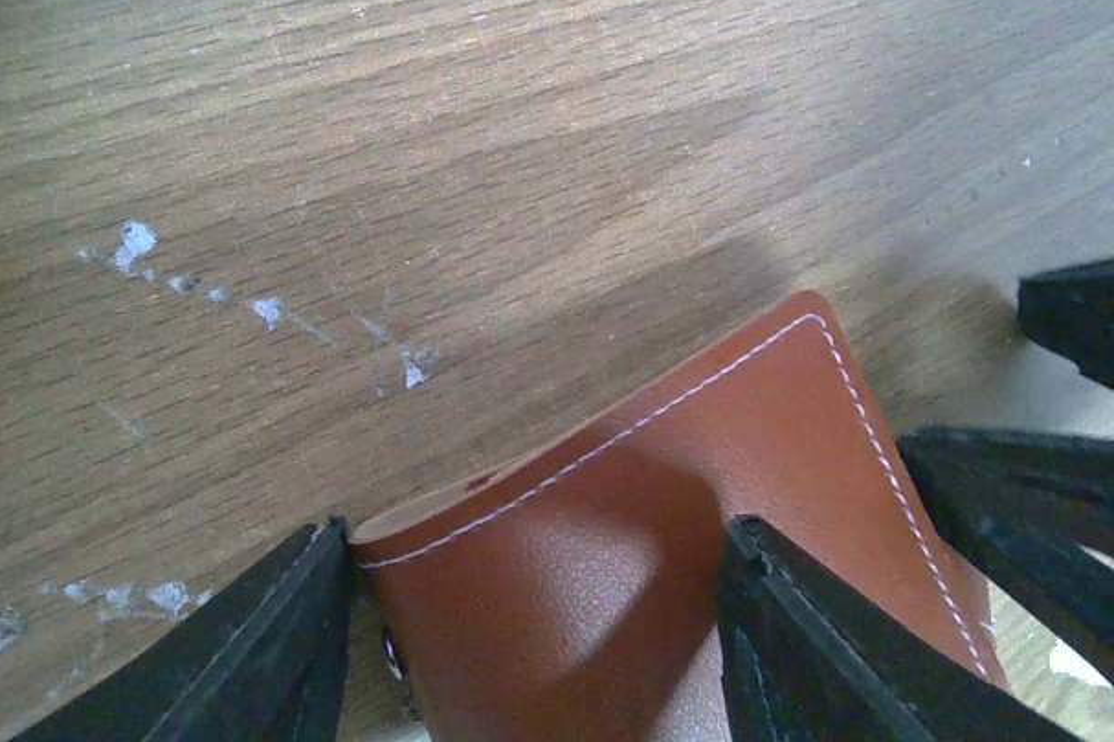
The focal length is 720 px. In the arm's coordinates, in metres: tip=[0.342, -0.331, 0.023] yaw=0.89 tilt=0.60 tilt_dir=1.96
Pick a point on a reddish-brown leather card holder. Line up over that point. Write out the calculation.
Reddish-brown leather card holder: at (545, 586)
Where the gripper would land: (529, 567)
Error right in the image: about -0.001 m
Error up in the image: about -0.001 m
Image right, in the arm's axes = (cos(yaw), sin(yaw)) = (cos(0.89), sin(0.89)) = (0.629, 0.777)
Image up, in the arm's axes = (-sin(yaw), cos(yaw)) = (-0.777, 0.629)
Move = error right * image right + error up * image up = -0.001 * (0.629, 0.777) + (-0.001) * (-0.777, 0.629) = (0.000, -0.001) m
Goal = tip + move = (0.342, -0.331) + (0.000, -0.001) = (0.342, -0.332) m
Length of the move = sqrt(0.000^2 + (-0.001)^2) = 0.001 m
Lined up already (within 0.02 m)? 0.001 < 0.02, so yes
